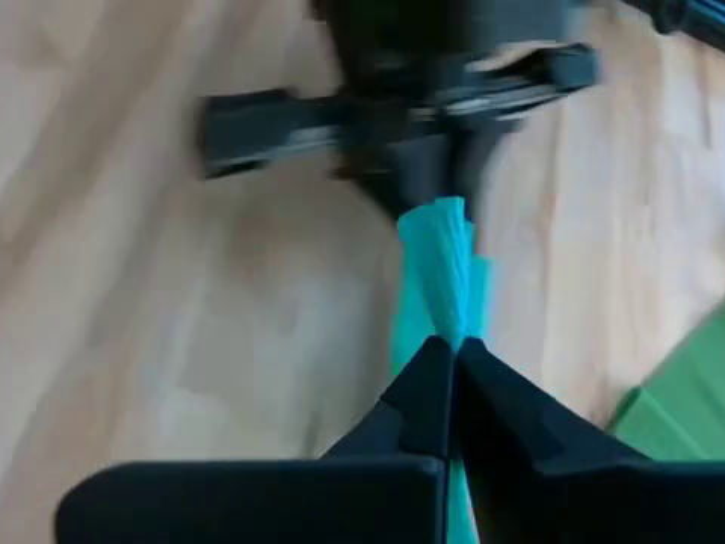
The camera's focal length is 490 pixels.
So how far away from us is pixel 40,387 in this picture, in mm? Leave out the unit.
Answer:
199
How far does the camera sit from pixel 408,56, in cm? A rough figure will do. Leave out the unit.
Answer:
18
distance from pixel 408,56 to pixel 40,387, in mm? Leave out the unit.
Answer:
188
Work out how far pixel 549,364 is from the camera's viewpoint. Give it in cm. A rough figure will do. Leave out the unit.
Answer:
25
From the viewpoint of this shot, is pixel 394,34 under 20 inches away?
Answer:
Yep.
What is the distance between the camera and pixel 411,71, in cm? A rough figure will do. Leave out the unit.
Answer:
18
